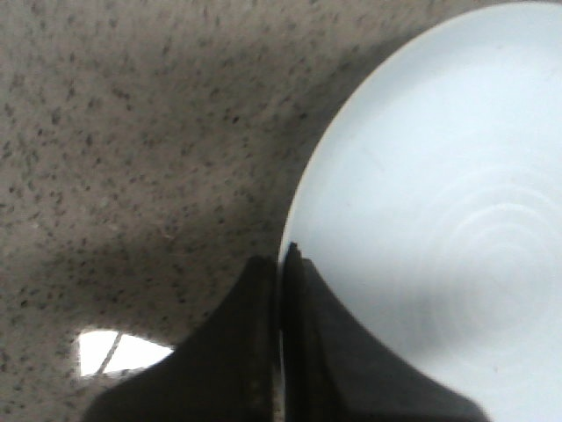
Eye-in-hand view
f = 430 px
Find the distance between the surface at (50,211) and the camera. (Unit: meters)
About 0.151 m
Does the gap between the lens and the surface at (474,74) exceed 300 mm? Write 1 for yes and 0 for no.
0
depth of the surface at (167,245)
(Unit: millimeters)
About 155 mm
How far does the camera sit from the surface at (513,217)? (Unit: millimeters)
About 161 mm
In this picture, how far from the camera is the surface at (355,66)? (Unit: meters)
About 0.166 m
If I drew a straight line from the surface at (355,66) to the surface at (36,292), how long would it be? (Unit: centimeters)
About 14.0 cm
